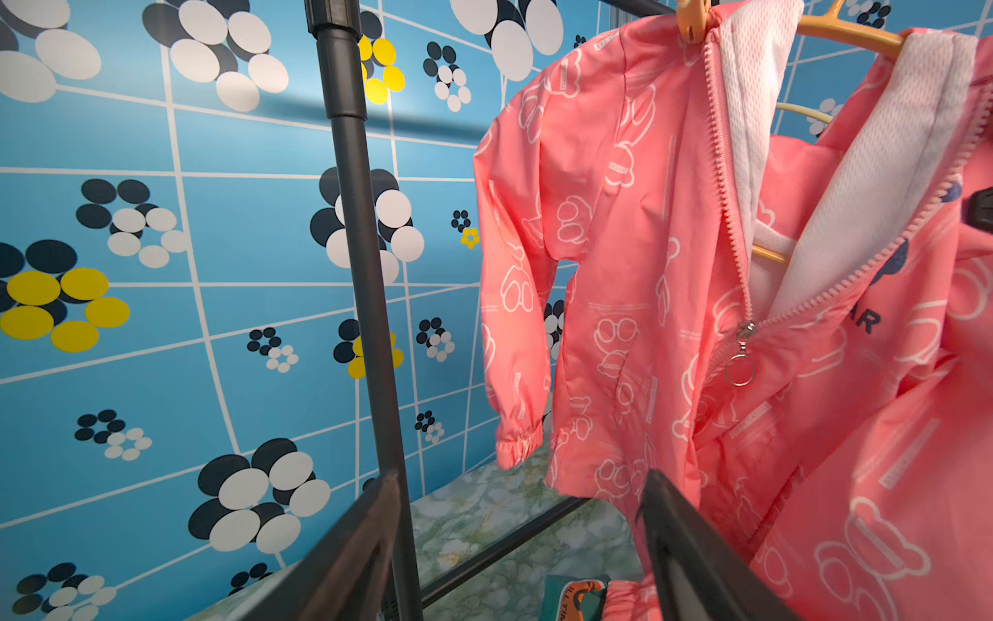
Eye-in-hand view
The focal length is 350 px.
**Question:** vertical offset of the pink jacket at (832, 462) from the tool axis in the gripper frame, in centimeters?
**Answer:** Move 8.3 cm down.

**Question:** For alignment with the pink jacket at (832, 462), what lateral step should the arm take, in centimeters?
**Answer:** Something like 18.3 cm to the right.

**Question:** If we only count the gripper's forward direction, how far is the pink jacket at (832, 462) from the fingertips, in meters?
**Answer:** It's 0.073 m.

